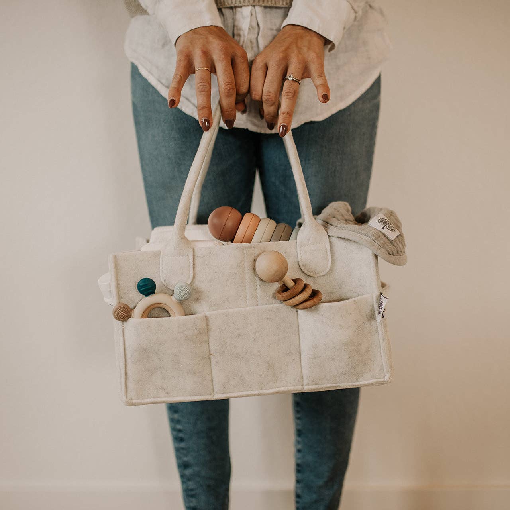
the felt diaper caddy seen at <241, 312> width (real): 36.0cm
measured distance the felt diaper caddy seen at <241, 312> to the silicone stacking ring toy seen at <247, 227>: 10.6cm
